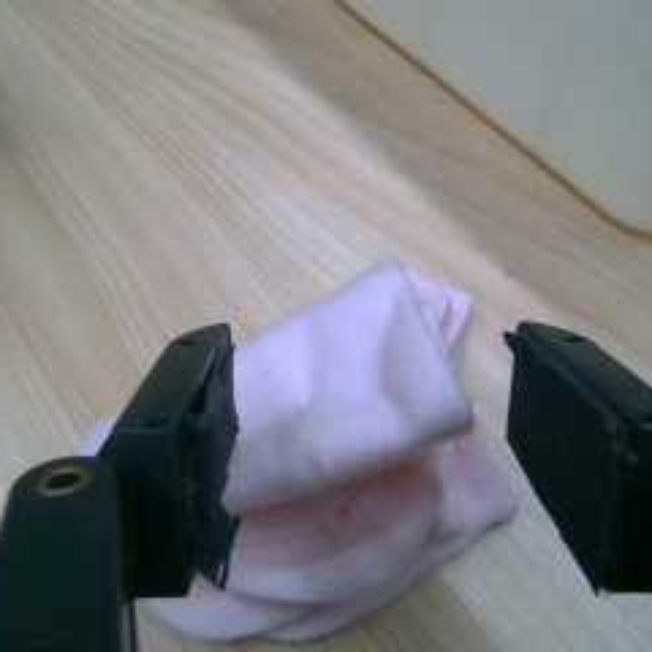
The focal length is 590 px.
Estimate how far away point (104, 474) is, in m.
0.065
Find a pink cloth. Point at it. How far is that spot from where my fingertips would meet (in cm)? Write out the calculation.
Where the fingertips would meet: at (369, 360), depth: about 11.2 cm
Pink cloth: at (321, 468), depth: about 12.0 cm
Forward = object depth - fingertip depth = 12.0 - 11.2 = 0.8 cm
Right of the fingertips: about -0.9 cm
Down from the fingertips: about 2.3 cm
Total distance = sqrt(forward^2 + right^2 + down^2) = sqrt(0.8^2 + (-0.9)^2 + 2.3^2) = 2.6 cm
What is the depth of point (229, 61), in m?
0.230
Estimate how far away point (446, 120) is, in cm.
21.1
